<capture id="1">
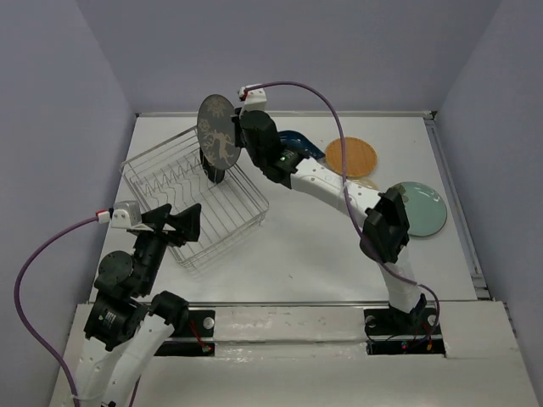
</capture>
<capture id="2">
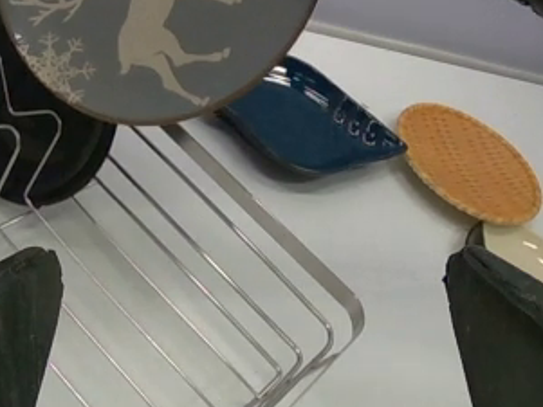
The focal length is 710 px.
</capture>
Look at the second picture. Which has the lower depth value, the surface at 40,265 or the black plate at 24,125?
The surface at 40,265

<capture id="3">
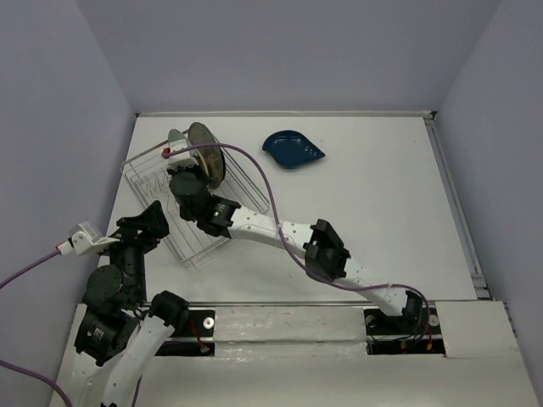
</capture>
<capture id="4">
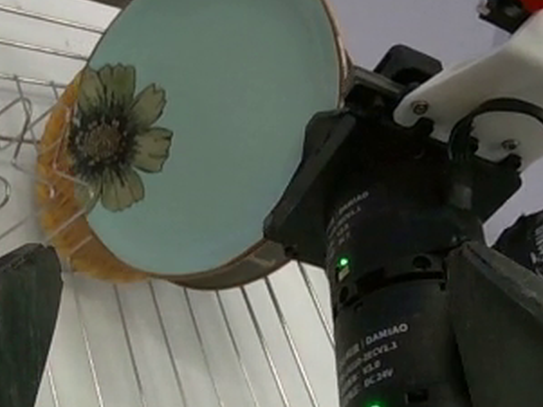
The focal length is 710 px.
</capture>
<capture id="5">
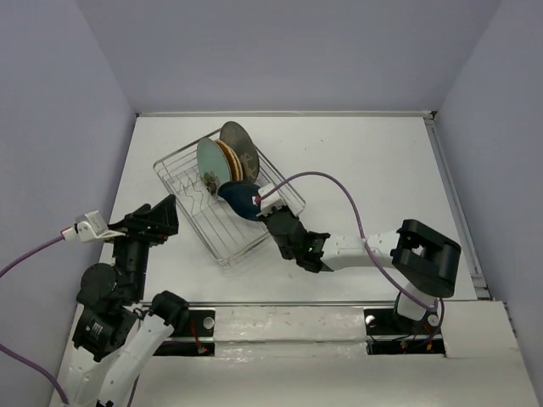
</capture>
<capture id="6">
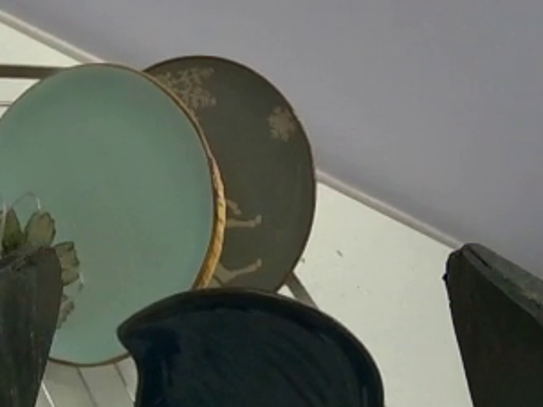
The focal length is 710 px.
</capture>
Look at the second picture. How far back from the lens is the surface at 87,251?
49.1 cm

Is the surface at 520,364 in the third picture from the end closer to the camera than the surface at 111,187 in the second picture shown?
Yes

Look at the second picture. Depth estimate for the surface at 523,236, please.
72.6 cm

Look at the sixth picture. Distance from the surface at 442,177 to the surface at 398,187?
6.5 cm

